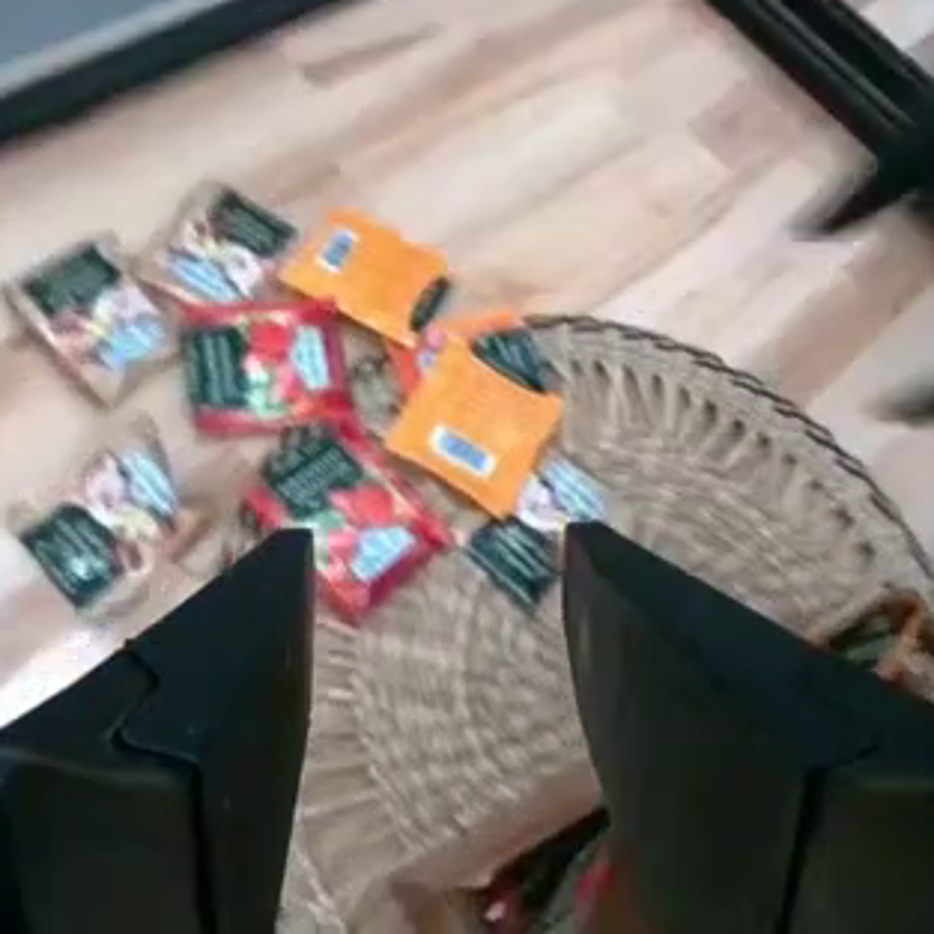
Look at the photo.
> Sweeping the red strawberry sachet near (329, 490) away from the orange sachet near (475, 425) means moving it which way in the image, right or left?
left
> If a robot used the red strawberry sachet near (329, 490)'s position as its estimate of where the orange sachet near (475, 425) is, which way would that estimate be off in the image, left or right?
left
